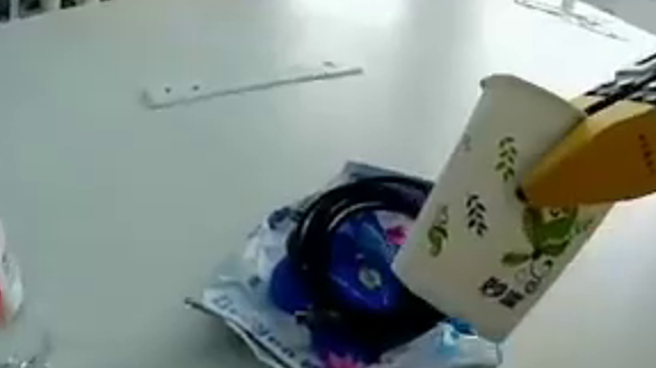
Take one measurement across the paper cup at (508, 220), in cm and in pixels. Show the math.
Actual span ≈ 7.8 cm
Edges: (460, 318), (568, 101)
Apparent span = √((568 - 460)² + (318 - 101)²) = 242 px
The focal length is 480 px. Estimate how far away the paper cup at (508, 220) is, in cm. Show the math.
Depth = focal length × actual span / apparent span = 480 × 7.8 / 242 = 15.5 cm
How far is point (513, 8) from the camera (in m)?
1.292
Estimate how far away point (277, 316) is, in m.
0.278
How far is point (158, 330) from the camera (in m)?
0.262
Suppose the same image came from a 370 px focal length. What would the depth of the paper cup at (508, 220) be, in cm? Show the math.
Depth = focal length × actual span / apparent span = 370 × 7.8 / 242 = 11.9 cm
